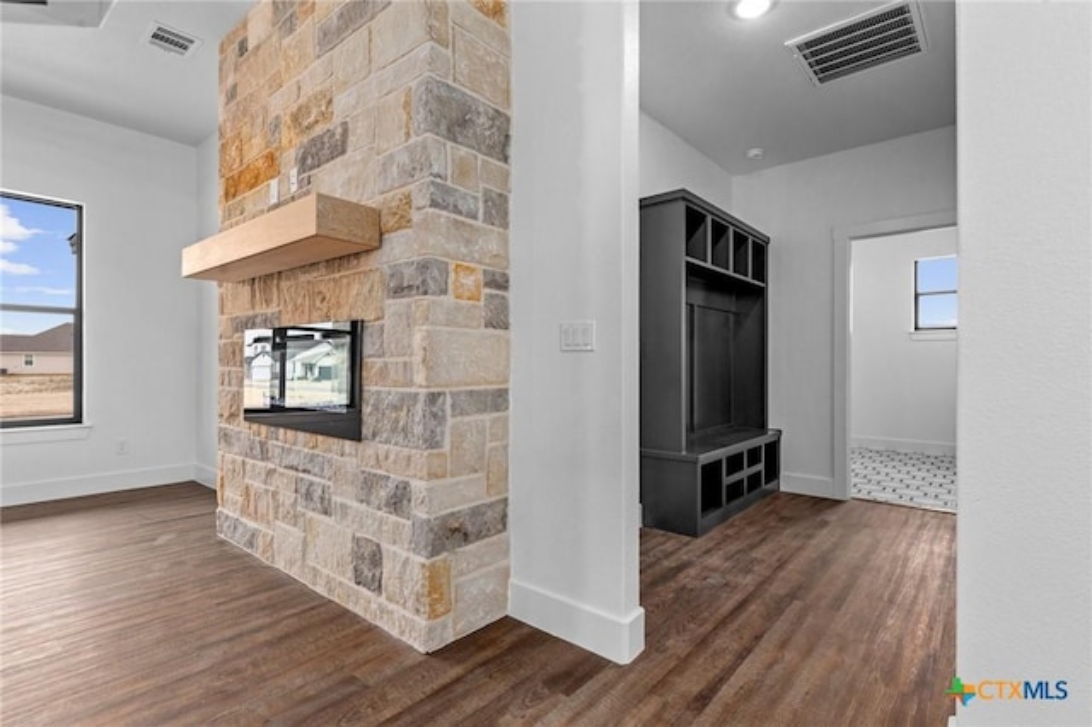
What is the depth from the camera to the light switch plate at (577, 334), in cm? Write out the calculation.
Opposite edges: (559, 336), (595, 336)
Physical span parallel to the image plane ≈ 13.0 cm
Span in the image = 595 − 559 = 36 px
Focal length ≈ 550 px
Distance = focal length × physical span / span in the image = 550 × 13.0 / 36 = 198.6 cm
